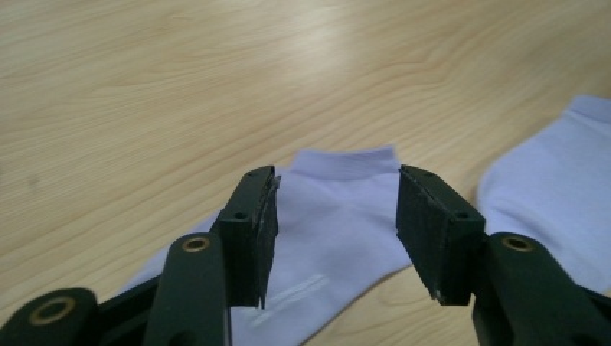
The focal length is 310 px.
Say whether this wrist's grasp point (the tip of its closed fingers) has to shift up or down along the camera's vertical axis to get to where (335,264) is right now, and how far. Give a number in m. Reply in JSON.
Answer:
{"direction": "down", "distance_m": 0.040}

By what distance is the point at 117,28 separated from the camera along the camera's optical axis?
280mm

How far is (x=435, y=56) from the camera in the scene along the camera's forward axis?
254mm

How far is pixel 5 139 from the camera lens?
21.4 cm

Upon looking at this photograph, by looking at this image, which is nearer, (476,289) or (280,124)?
(476,289)

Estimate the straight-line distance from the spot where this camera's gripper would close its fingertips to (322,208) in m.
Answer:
0.06

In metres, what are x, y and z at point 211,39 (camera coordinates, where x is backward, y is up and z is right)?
(-0.269, 0.116, -0.082)

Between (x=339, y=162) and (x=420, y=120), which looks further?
(x=420, y=120)

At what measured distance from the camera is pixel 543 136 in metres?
0.20

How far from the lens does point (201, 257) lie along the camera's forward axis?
65mm

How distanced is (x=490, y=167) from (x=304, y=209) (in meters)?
0.12

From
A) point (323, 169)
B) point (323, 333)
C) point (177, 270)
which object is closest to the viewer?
point (177, 270)

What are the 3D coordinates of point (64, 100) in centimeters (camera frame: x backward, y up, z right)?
(-23.3, 5.5, -18.2)

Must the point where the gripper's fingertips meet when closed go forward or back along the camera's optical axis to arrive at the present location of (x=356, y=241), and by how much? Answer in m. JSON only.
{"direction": "forward", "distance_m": 0.054}

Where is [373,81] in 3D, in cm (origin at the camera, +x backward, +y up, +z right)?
(-23.9, 7.0, 5.2)

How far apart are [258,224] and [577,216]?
196mm

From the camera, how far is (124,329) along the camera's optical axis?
6.0 cm

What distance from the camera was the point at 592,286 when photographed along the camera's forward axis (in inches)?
6.20

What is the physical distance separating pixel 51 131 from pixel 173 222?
0.12 m

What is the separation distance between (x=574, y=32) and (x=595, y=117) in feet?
0.34

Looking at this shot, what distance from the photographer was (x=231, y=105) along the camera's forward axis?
22.8cm

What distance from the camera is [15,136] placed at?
215mm

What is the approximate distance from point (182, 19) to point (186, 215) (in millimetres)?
200

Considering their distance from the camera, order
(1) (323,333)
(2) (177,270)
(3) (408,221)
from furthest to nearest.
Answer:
(1) (323,333)
(3) (408,221)
(2) (177,270)

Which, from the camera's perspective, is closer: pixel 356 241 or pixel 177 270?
pixel 177 270

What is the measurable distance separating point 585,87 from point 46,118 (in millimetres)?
398

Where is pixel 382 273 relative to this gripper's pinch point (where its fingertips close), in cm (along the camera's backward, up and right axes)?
(-4.8, -4.4, 3.0)
